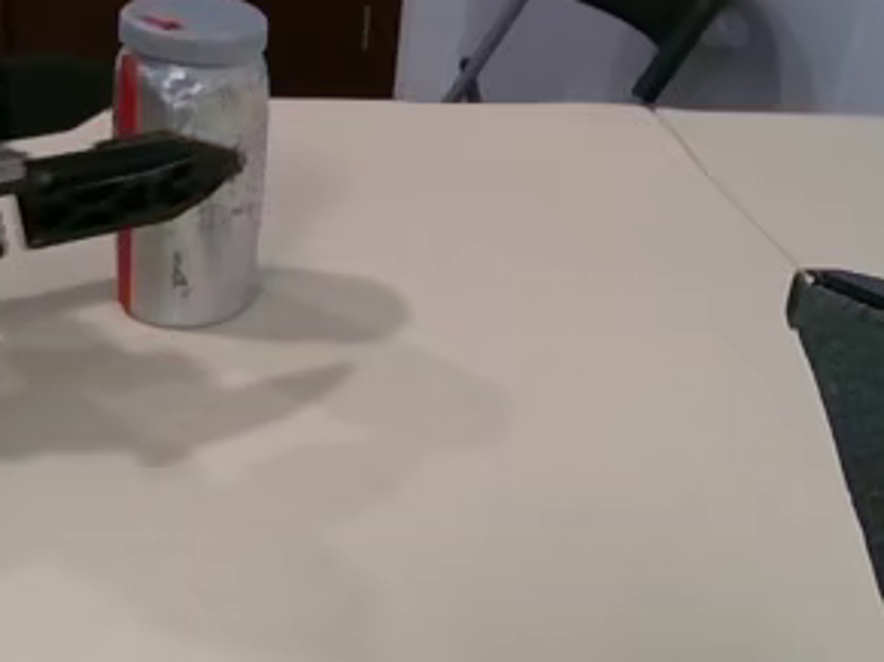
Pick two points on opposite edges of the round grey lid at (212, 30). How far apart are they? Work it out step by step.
Actual span ≈ 4.8 cm
Edge pixels: (119, 30), (265, 30)
Span in pixels = 265 − 119 = 146 px
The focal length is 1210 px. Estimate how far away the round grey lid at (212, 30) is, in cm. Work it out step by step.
Depth = focal length × actual span / span in pixels = 1210 × 4.8 / 146 = 39.8 cm
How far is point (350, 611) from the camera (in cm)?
31.3
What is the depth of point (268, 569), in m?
0.33
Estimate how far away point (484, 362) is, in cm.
42.6
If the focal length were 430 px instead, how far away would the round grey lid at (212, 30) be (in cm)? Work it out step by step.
Depth = focal length × actual span / span in pixels = 430 × 4.8 / 146 = 14.1 cm
